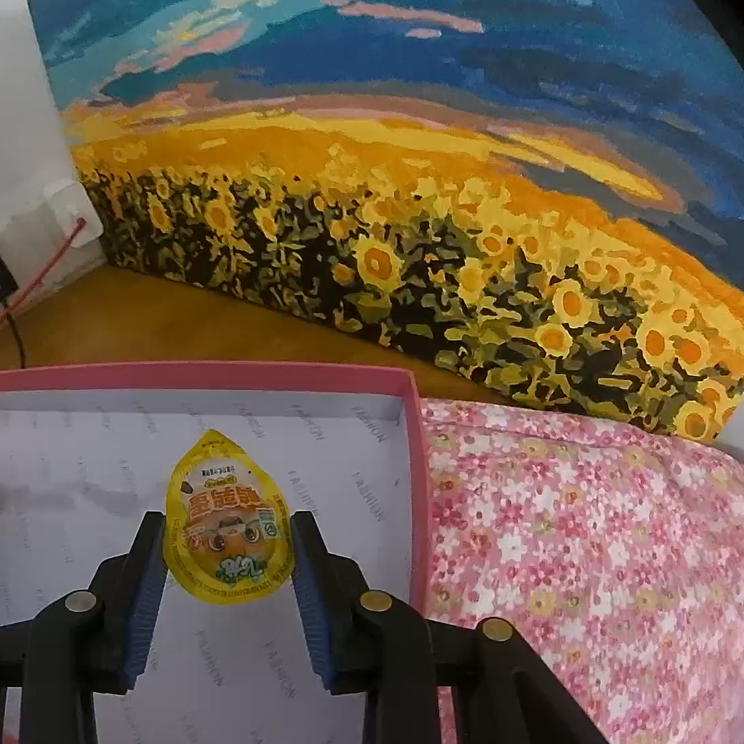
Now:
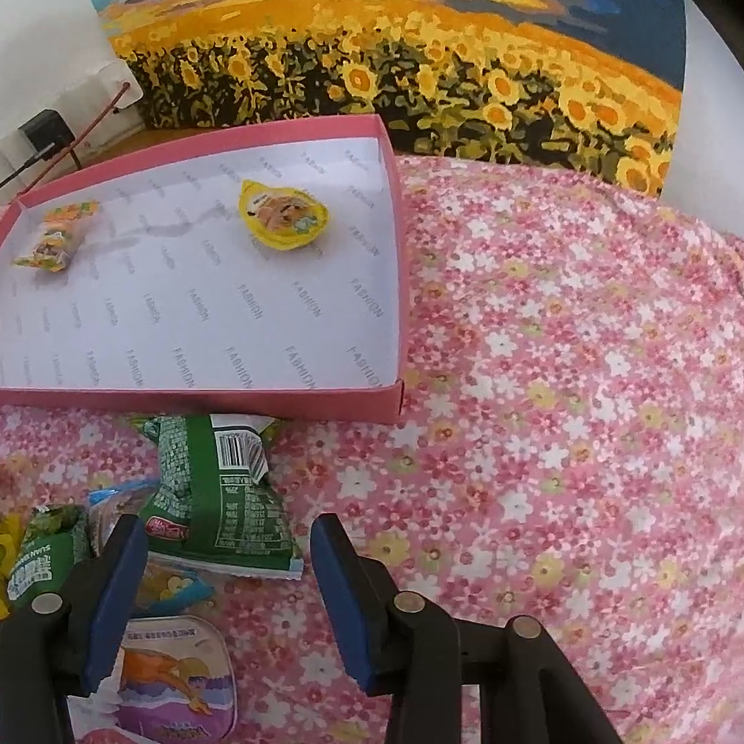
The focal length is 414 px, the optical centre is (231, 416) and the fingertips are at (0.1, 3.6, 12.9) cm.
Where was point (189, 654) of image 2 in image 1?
out of view
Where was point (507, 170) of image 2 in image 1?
[554, 424]
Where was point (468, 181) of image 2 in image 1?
[508, 462]
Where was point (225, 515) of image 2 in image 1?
out of view
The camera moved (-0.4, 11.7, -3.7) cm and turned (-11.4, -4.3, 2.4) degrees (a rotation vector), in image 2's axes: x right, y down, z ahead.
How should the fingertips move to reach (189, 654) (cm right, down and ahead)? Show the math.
In image 1: out of view, so can't triangulate
Estimated depth ~ 11.7 cm
Right of the camera ~ -1.4 cm
Down from the camera ~ 7.6 cm
Offset = (right, down, depth) - fingertips = (-1.4, 7.6, 11.7) - (0.1, 3.6, 12.9) = (-1.5, 4.0, -1.2) cm
Between the fingers? no
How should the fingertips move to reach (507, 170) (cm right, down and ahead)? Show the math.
In image 1: (554, 424)
Lens distortion: too large to triangulate
Estimated depth ~ 17.3 cm
Right of the camera ~ 16.5 cm
Down from the camera ~ -14.8 cm
Offset = (right, down, depth) - fingertips = (16.5, -14.8, 17.3) - (0.1, 3.6, 12.9) = (16.4, -18.4, 4.4) cm
Between the fingers? no
